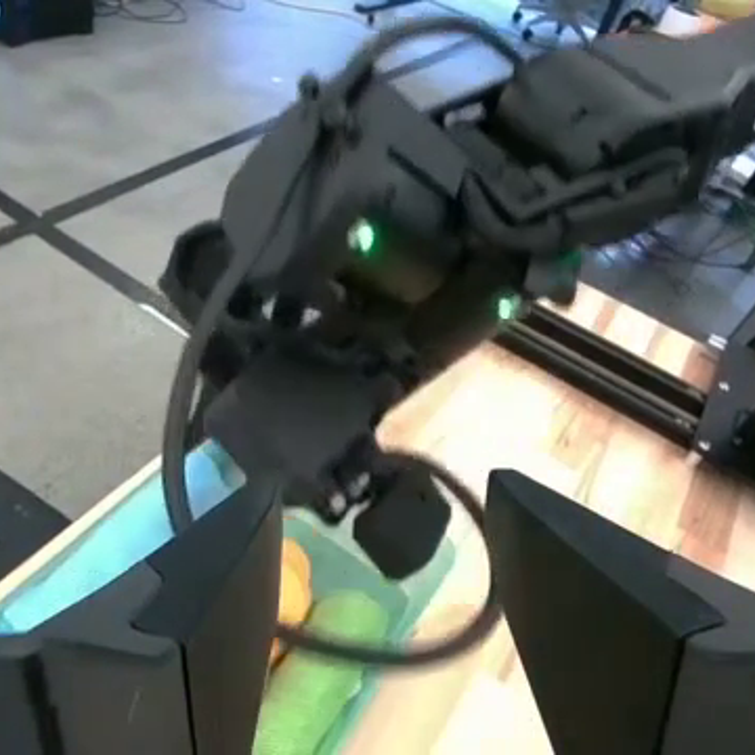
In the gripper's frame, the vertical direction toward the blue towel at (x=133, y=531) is down.
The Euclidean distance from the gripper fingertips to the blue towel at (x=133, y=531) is 12.6 inches.
